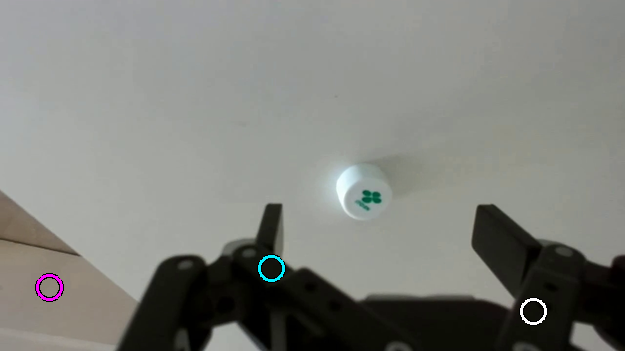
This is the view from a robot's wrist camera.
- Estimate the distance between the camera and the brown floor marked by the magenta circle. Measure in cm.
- Roughly 95 cm
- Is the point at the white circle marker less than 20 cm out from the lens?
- Yes
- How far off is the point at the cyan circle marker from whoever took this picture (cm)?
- Roughly 11 cm
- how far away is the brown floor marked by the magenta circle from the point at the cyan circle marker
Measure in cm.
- Roughly 112 cm
